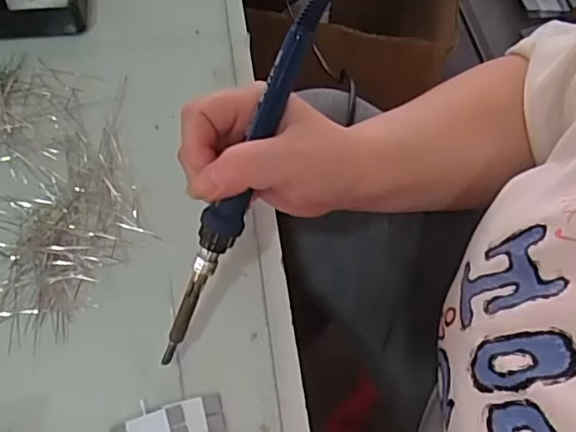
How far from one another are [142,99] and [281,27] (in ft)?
1.413

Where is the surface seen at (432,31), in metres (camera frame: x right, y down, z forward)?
(0.334, -0.431, 1.342)

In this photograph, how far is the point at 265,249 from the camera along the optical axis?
1.205 feet

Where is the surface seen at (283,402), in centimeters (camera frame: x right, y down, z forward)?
(-0.3, 10.4, 33.7)

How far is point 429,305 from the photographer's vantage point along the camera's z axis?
1.507 ft

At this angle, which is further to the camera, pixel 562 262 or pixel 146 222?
pixel 146 222

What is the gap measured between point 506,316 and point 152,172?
0.745 feet

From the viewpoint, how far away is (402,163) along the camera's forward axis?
0.327m

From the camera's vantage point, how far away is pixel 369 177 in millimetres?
314

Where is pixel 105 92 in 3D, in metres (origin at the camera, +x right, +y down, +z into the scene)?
(-0.132, -0.089, 0.404)

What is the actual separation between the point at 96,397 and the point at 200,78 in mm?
228

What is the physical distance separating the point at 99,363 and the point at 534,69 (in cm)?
31.6

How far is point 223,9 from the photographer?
45.2 cm

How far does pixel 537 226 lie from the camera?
28.5cm

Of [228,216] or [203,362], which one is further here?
[203,362]

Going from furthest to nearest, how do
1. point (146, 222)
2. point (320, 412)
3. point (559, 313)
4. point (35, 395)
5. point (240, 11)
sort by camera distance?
point (320, 412)
point (240, 11)
point (146, 222)
point (35, 395)
point (559, 313)

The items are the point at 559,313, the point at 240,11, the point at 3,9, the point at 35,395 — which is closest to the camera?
the point at 559,313

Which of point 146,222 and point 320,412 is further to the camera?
point 320,412

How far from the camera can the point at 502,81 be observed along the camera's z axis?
0.395 meters

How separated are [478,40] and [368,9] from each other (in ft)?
1.002

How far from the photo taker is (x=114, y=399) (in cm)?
32.2

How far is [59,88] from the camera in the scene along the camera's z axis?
1.314 feet

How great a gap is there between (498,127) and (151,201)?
22.4 cm
